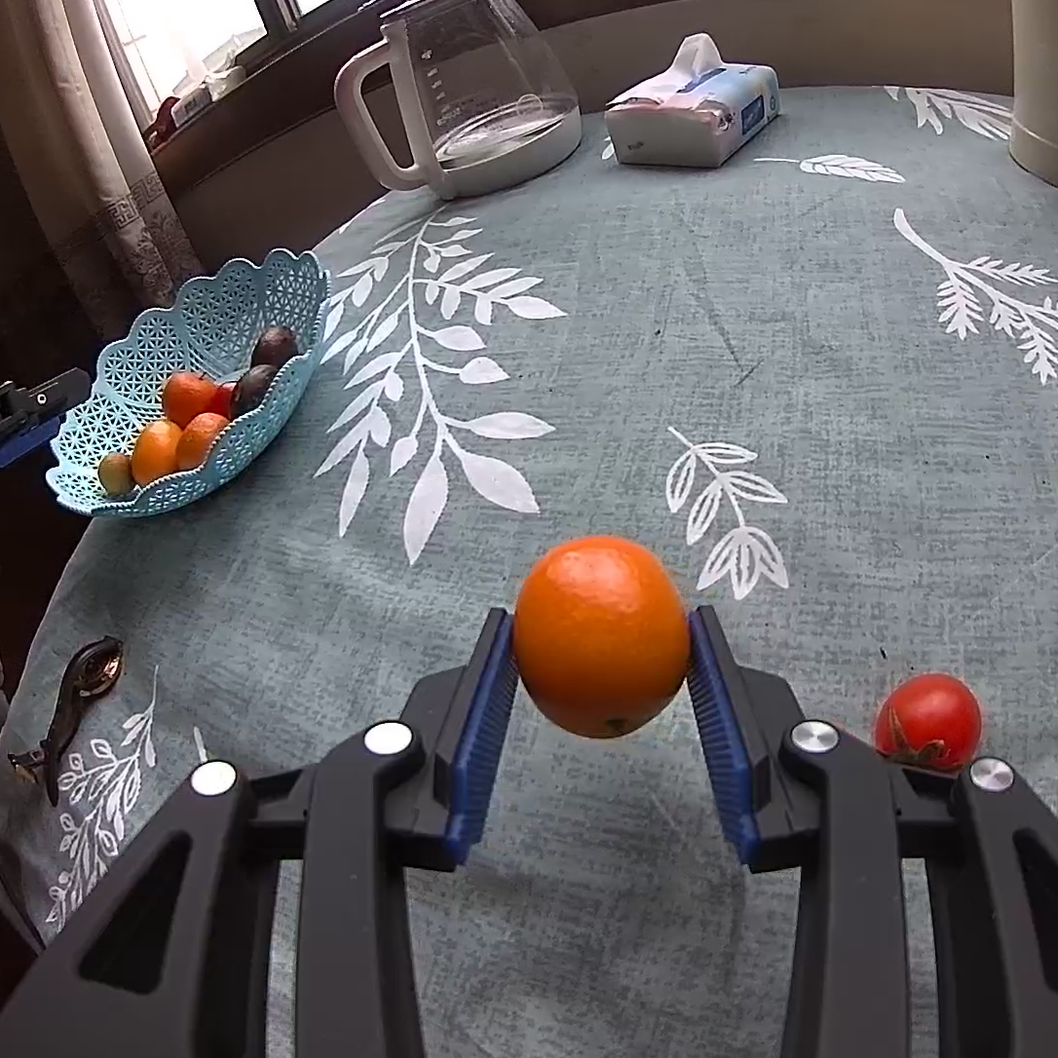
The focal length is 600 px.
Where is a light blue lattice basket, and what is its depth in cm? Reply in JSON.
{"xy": [214, 321], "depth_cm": 35.5}
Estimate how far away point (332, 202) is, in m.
0.78
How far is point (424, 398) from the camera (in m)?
0.28
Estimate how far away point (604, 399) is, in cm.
24.5
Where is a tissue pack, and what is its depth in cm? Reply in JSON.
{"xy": [691, 115], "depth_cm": 35.6}
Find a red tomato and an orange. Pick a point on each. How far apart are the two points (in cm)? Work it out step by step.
Red tomato: at (928, 722), depth ≈ 11.3 cm
Orange: at (598, 612), depth ≈ 10.4 cm
Difference in the image plane ≈ 8.1 cm
Depth difference = 11.3 - 10.4 = 0.9 cm
Distance = √(difference in the image plane² + depth difference²) = √(8.1² + 0.9²) = 8.1 cm
